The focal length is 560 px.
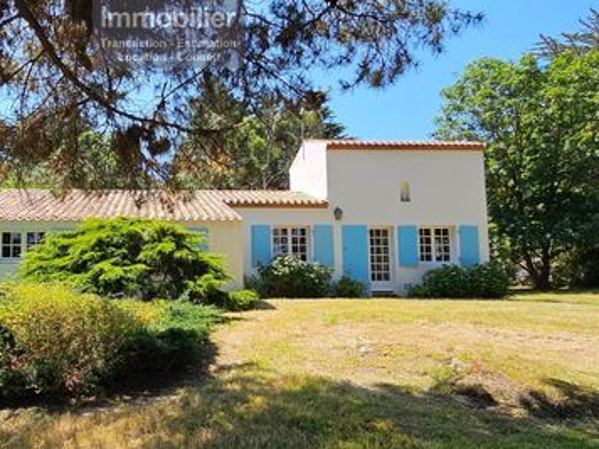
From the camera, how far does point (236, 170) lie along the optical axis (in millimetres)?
5999

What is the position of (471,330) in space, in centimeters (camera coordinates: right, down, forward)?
(301, 196, 1128)

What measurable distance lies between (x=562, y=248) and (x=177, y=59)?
24929 millimetres

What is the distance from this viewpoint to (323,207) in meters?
20.0

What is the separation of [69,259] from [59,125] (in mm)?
6257

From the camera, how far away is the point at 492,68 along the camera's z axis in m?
26.8

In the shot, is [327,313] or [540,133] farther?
[540,133]

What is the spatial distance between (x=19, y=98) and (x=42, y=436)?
3330mm

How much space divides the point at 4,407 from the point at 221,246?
10142mm

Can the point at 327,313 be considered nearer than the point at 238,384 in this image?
No

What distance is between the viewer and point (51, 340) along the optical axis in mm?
6485

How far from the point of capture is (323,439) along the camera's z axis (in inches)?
195

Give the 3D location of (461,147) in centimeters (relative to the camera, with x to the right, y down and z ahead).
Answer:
(530, -264, 2130)

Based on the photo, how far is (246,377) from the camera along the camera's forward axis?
720 cm

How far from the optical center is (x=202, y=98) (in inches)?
212

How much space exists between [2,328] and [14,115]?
318 cm

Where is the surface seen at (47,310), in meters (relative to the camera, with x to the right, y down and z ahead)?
(-3.16, 1.09, 6.55)

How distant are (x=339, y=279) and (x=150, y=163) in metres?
14.5

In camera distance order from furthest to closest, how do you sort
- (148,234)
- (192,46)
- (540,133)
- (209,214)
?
(540,133)
(209,214)
(148,234)
(192,46)

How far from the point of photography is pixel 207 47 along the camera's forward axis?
5231 mm

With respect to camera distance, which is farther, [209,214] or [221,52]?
[209,214]

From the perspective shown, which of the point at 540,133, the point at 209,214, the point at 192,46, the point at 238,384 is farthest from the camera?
the point at 540,133

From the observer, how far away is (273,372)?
751 centimetres
